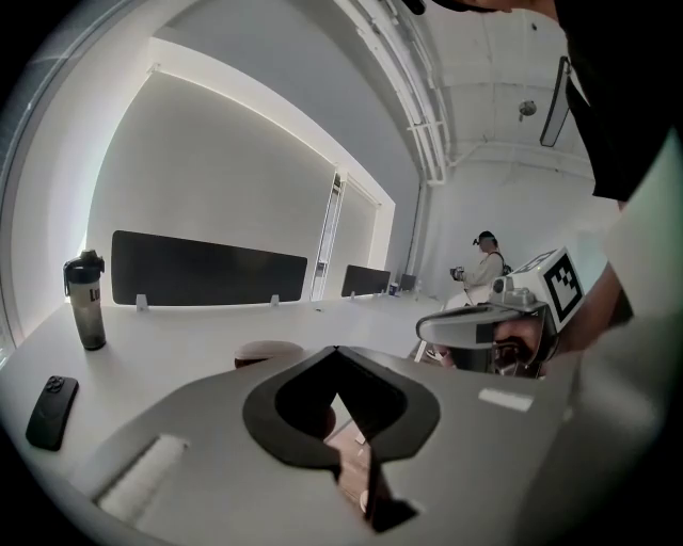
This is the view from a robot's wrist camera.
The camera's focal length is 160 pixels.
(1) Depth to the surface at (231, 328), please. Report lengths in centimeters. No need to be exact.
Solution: About 45 centimeters
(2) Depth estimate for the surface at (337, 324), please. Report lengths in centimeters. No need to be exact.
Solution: About 70 centimeters
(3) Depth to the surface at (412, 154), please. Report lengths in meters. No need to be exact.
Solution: About 2.13 meters
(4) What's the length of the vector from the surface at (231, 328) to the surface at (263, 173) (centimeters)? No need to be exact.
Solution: About 78 centimeters
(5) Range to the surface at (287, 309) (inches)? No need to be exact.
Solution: About 29 inches
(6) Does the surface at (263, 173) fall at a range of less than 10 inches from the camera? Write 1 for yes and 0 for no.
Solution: 0
